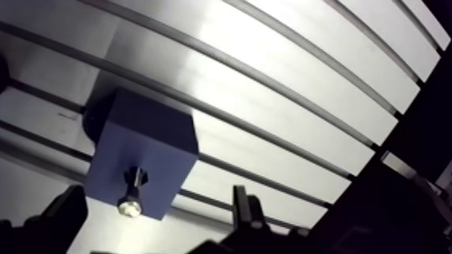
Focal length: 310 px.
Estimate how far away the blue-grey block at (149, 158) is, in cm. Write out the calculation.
True span ≈ 7.2 cm
Edges: (99, 140), (187, 173)
Span in the image = √((187 - 99)² + (173 - 140)²) = 94 px
Depth = focal length × true span / span in the image = 310 × 7.2 / 94 = 23.7 cm
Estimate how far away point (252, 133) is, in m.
0.312
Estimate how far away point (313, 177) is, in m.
0.352
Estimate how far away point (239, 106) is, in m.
0.289
